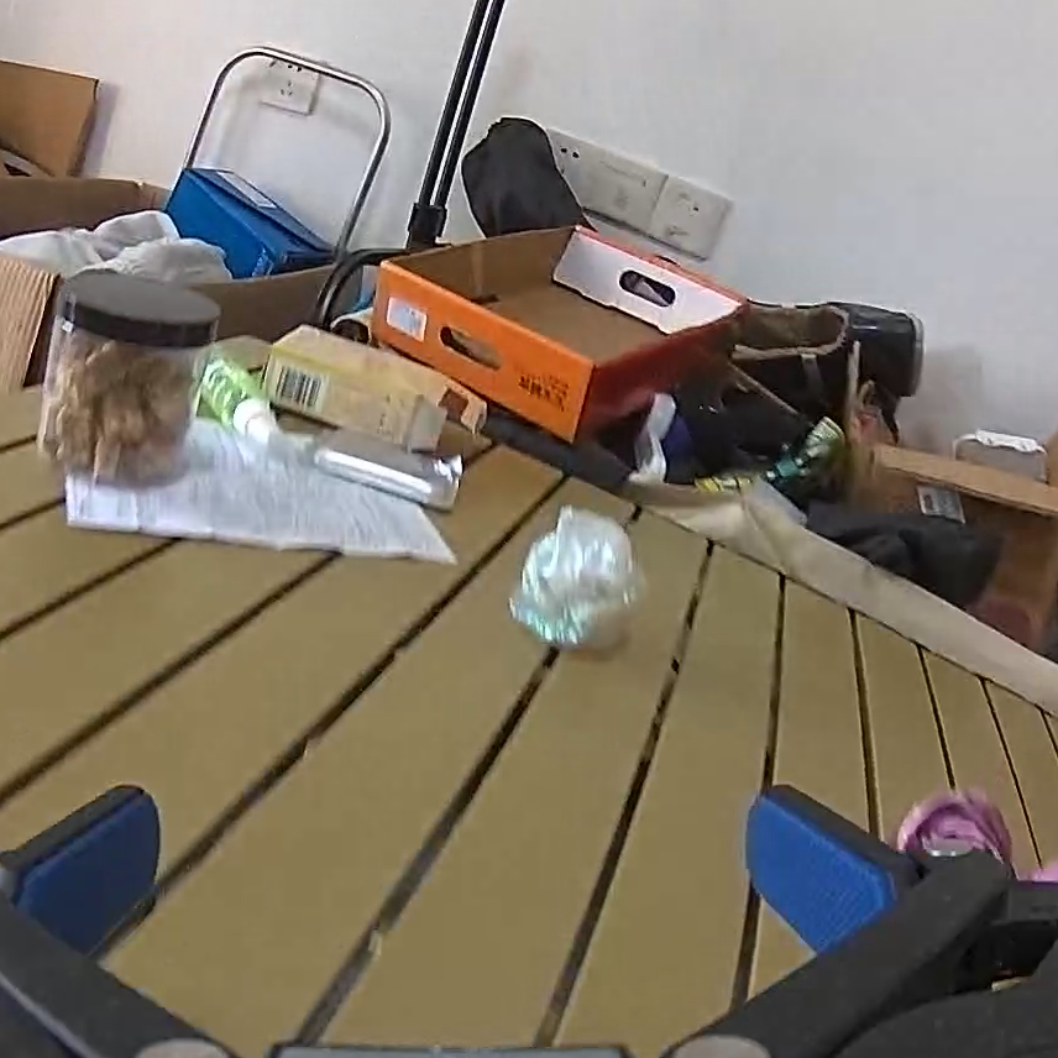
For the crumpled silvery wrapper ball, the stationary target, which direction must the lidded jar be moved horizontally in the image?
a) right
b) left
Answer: a
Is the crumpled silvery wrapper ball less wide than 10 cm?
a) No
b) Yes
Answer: b
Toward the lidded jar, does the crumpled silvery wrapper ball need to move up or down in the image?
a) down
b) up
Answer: b
